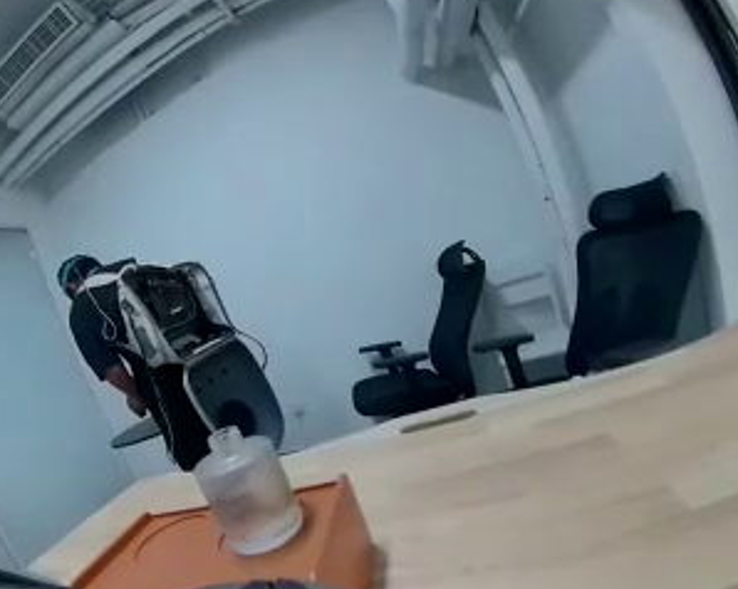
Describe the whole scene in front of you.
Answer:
The view is tilted and shows a pale room with a light wooden table in the foreground, where a clear container with a narrow neck sits on an orange platform. Two black office chairs with headrests are behind the table on the right. On the left, a person in dark clothes faces away, with a bulky piece of equipment on their back.
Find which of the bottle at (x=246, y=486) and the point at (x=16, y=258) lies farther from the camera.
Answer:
That's the point at (x=16, y=258).
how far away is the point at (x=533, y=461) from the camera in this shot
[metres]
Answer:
Maybe 0.38 meters.
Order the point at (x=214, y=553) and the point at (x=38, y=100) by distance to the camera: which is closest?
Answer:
Going with the point at (x=214, y=553).
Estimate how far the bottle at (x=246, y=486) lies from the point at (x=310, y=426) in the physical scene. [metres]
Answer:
Somewhere around 2.07 meters.
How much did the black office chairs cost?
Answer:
I can't tell from the photo.
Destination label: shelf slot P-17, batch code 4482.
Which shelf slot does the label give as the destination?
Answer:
P-17
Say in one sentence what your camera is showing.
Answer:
A clear bottle-like container stands on an orange platform on a wooden table, with office chairs and a person wearing a large backpack-like device behind it.
